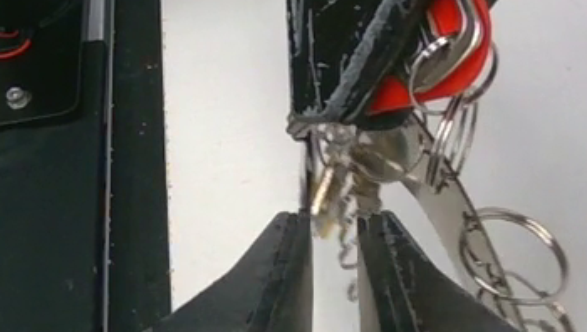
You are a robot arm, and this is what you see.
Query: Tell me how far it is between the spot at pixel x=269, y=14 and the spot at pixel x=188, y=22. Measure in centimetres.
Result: about 5.2 cm
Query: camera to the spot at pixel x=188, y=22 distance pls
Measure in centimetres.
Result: about 46.9 cm
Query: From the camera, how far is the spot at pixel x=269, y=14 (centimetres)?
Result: about 46.5 cm
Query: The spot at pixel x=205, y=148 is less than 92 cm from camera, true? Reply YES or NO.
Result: YES
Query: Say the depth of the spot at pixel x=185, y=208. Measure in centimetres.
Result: about 38.8 cm
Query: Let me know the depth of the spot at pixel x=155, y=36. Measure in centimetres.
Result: about 47.2 cm
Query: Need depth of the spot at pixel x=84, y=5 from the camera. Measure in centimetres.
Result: about 48.3 cm
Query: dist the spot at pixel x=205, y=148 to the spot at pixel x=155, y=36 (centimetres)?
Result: about 10.5 cm
